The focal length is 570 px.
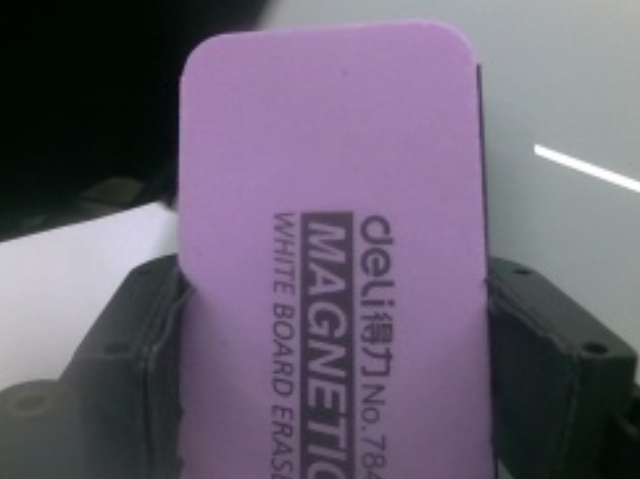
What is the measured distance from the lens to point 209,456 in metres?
0.08

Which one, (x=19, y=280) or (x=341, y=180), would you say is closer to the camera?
(x=341, y=180)

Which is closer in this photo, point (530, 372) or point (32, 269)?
point (530, 372)

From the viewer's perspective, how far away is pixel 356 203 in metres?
0.08

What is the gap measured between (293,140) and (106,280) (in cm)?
38.4

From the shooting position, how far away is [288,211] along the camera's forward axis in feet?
0.28

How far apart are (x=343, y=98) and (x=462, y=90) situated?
0.057 ft

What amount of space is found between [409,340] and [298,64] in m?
0.04

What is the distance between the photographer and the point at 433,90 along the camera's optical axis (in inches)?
3.41

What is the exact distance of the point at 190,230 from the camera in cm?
8.5

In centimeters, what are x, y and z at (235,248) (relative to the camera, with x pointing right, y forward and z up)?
(-1.3, 8.4, -0.1)

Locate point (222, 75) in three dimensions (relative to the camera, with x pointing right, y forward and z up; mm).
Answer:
(-15, 88, 25)

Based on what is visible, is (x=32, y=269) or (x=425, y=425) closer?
(x=425, y=425)

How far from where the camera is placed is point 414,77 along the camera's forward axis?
87 millimetres

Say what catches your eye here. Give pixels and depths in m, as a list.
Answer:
- purple whiteboard eraser (333, 303): 0.082 m

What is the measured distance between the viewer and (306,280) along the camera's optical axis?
83 mm

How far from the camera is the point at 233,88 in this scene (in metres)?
0.09
